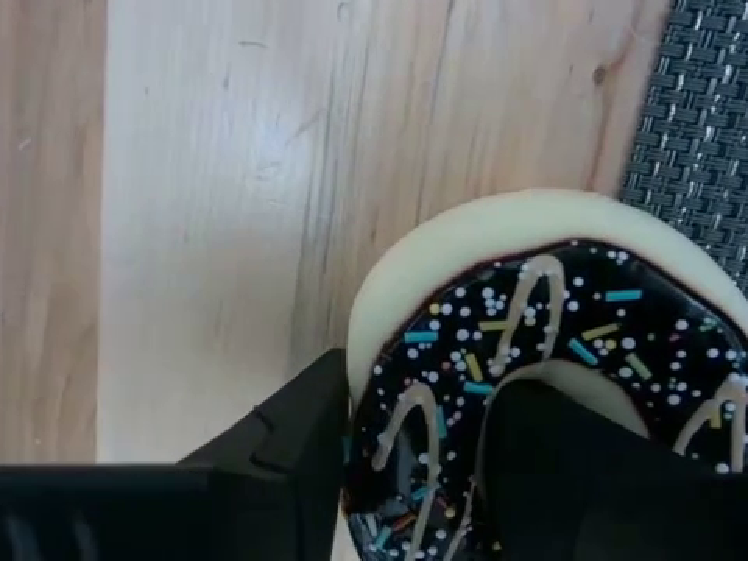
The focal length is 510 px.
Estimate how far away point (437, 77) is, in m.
0.10
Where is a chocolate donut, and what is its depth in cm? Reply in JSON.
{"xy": [605, 296], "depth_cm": 7.4}
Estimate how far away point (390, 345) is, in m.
0.08
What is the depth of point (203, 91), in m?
0.10
